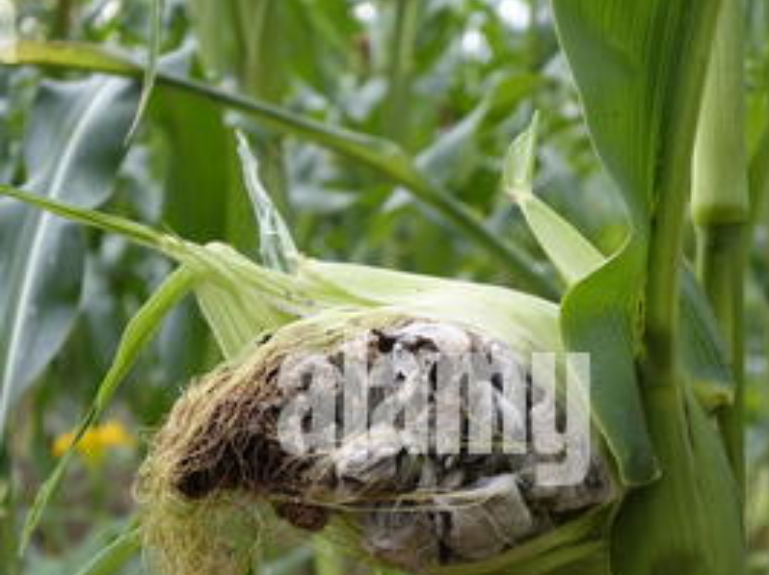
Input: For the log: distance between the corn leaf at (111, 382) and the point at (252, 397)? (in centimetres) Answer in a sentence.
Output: The distance of the corn leaf at (111, 382) from the point at (252, 397) is about 7.1 centimetres.
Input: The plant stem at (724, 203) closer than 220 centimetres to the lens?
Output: Yes
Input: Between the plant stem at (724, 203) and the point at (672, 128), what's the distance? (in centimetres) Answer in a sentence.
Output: Measured point to point, the plant stem at (724, 203) and the point at (672, 128) are 14.2 centimetres apart.
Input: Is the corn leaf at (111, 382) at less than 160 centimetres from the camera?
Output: Yes
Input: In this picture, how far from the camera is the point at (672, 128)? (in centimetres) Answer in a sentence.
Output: The distance between the camera and the point at (672, 128) comes out to 78.4 centimetres.
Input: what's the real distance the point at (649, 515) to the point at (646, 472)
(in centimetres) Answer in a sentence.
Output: The distance separating the point at (649, 515) and the point at (646, 472) is roughly 2.3 centimetres.
